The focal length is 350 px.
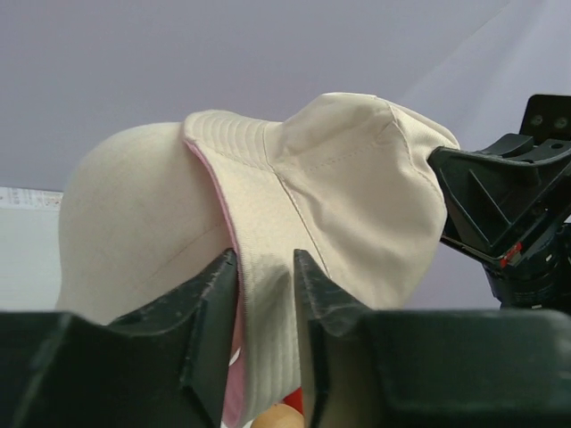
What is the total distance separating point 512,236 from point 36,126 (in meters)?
0.632

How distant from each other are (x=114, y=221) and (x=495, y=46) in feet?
2.938

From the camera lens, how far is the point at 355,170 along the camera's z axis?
0.203m

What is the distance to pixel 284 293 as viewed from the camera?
149mm

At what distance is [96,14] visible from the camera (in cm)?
44.3

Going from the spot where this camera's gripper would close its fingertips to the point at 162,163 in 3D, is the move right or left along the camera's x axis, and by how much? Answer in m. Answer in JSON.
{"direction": "left", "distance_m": 0.060}

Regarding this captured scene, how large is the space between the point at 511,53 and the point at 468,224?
74.3 cm

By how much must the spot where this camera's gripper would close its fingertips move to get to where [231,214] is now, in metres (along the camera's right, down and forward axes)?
(-0.015, -0.018, 0.001)

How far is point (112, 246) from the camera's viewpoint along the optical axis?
197mm

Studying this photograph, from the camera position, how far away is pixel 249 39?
0.584 m

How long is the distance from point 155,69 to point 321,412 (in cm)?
58.8

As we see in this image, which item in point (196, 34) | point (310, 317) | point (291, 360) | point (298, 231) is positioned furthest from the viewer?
point (196, 34)

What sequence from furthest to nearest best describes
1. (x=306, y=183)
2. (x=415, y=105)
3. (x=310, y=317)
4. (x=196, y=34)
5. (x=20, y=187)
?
(x=415, y=105) > (x=20, y=187) > (x=196, y=34) > (x=306, y=183) > (x=310, y=317)

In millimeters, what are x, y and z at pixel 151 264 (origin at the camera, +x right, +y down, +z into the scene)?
(-68, 25, 187)

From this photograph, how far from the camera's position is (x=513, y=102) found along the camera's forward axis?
74.5 cm

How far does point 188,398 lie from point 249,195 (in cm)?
11.0

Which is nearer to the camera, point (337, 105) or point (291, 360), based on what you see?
point (291, 360)

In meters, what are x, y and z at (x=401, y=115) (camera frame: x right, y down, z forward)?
(0.073, -0.060, 0.207)

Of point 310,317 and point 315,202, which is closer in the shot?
point 310,317

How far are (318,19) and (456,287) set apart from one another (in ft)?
2.113

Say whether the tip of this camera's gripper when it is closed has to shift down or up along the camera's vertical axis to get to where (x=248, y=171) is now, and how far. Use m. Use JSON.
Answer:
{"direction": "up", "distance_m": 0.041}

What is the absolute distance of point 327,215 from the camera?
0.187m

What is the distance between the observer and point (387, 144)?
0.663 ft

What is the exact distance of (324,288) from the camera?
98mm

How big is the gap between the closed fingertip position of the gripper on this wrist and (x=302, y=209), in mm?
46

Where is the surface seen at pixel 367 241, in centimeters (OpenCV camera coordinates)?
(4.7, 1.3, 18.5)

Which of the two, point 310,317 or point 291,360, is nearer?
point 310,317
